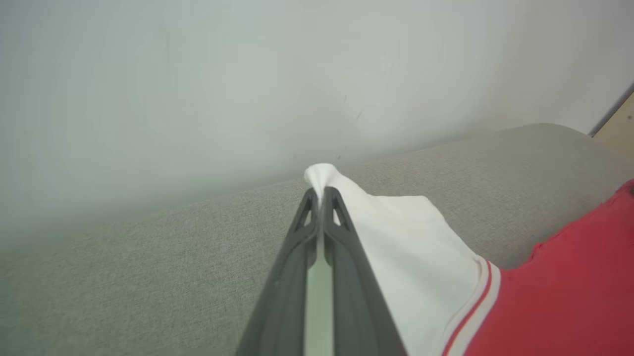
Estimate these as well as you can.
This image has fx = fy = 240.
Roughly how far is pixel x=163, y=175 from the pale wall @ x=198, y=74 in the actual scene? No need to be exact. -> 6 in
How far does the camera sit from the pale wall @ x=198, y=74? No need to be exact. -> 11 in
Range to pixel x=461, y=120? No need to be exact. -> 22 in
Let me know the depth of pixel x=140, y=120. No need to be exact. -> 12 in
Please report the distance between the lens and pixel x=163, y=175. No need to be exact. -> 14 in
